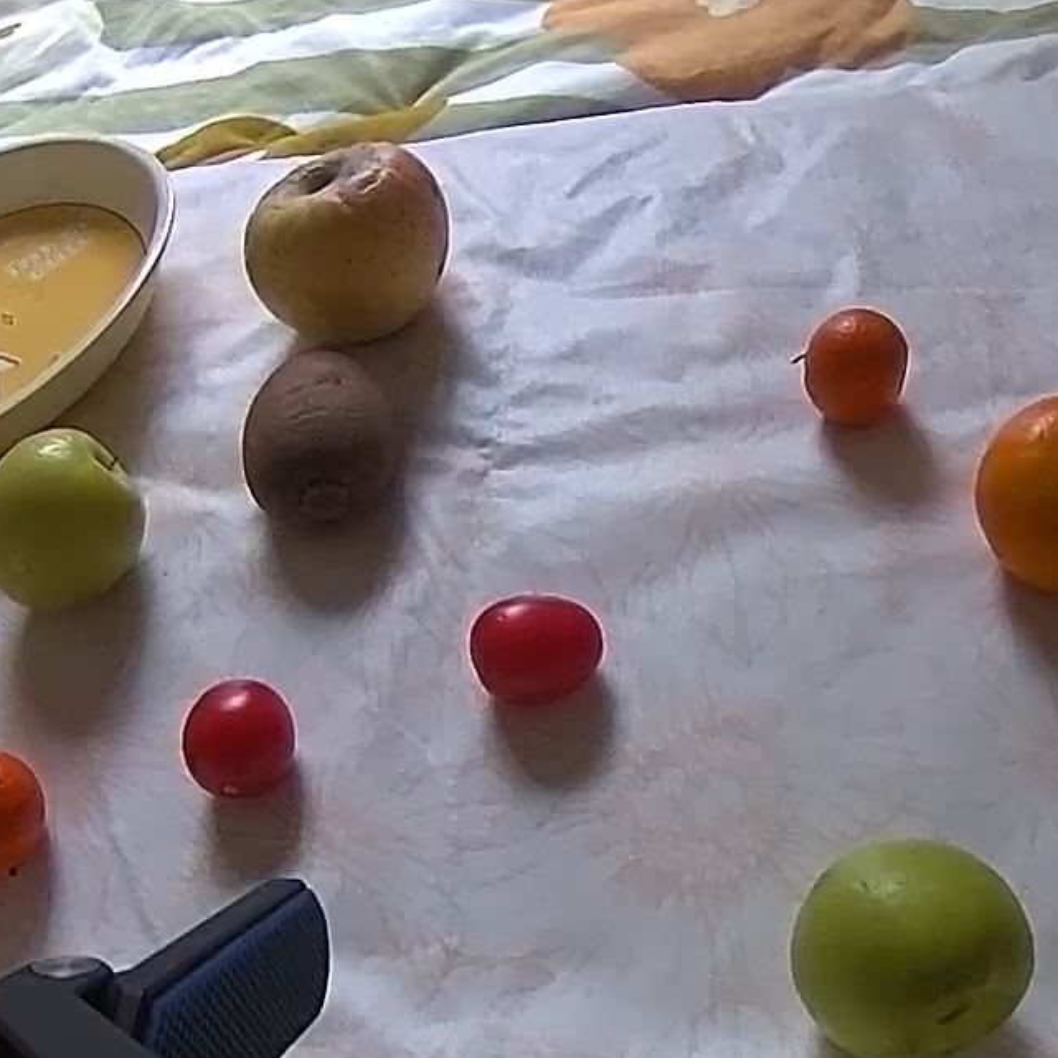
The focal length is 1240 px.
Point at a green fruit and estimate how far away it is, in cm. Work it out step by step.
Position in the image: (910, 953)
Edge pixels: (791, 952), (1032, 952)
Apparent size = 1032 − 791 = 241 px
Actual size ≈ 5.4 cm
Distance = focal length × actual size ÷ apparent size = 1240 × 5.4 ÷ 241 = 27.8 cm
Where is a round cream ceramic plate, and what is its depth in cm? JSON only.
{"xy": [2, 283], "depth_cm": 46.1}
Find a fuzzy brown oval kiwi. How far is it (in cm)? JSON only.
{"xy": [324, 438], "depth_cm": 36.3}
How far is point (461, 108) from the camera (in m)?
0.817
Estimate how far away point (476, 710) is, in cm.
34.4
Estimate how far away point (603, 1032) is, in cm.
28.8
